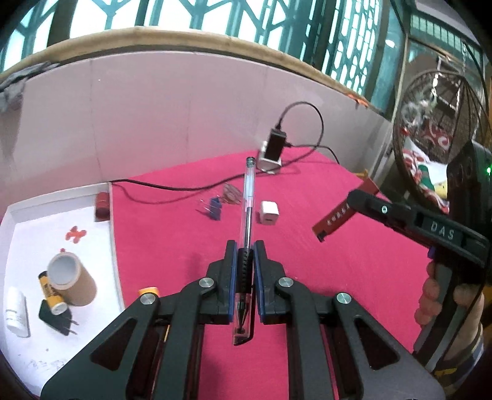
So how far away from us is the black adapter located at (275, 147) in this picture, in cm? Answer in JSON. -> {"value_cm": 41.2}
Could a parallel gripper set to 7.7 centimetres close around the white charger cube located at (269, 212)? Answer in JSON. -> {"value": true}
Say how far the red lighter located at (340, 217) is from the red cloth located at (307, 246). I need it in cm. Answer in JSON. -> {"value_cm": 13.2}
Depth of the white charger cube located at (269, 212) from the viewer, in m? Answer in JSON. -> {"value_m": 0.297}
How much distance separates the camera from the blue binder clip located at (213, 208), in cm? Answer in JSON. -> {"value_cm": 28.9}
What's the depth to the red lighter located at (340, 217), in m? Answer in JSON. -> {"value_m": 0.167}
